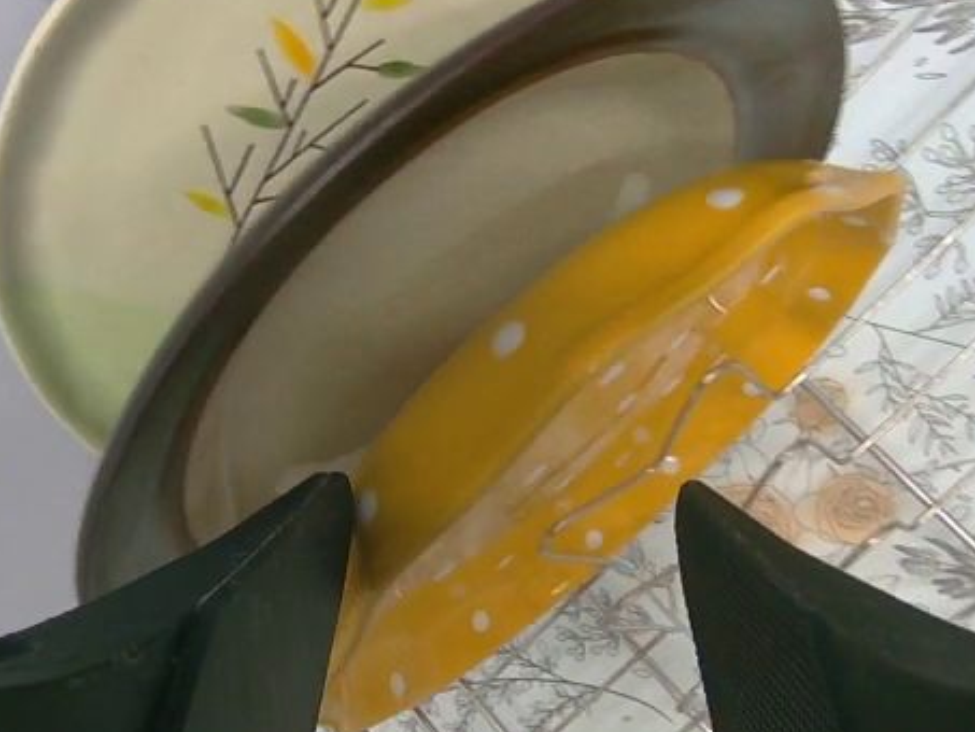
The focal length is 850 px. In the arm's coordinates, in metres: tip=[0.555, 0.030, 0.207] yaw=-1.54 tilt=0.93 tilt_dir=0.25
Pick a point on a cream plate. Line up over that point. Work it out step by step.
Cream plate: pixel (267, 1)
Spot straight below the gripper: (508, 493)
Offset right in the picture ≈ -0.064 m
Offset up in the picture ≈ 0.107 m
Picture right, in the arm's axes = (cos(yaw), sin(yaw)) = (cos(-1.54), sin(-1.54)) = (0.031, -1.000)
Picture up, in the arm's axes = (-sin(yaw), cos(yaw)) = (1.000, 0.031)
Move = offset right × picture right + offset up × picture up = -0.064 × (0.031, -1.000) + 0.107 × (1.000, 0.031) = (0.105, 0.067) m
New position = tip + move = (0.555, 0.030) + (0.105, 0.067) = (0.660, 0.097) m
Length of the move = √(0.105² + 0.067²) = 0.125 m
Lined up before the move (within 0.02 m)? 0.125 ≥ 0.02, so no
